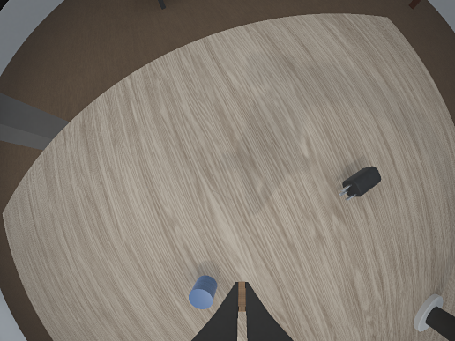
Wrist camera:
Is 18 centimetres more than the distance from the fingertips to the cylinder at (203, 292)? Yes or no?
Yes

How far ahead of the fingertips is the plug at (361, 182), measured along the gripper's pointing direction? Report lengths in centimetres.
Approx. 4.6 centimetres

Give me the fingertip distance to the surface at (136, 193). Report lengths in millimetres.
Approx. 177 millimetres

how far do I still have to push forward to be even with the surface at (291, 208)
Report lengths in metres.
Approx. 0.082 metres

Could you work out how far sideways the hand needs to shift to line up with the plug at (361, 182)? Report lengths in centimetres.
13.4 centimetres to the right

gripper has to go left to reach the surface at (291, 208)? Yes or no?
No

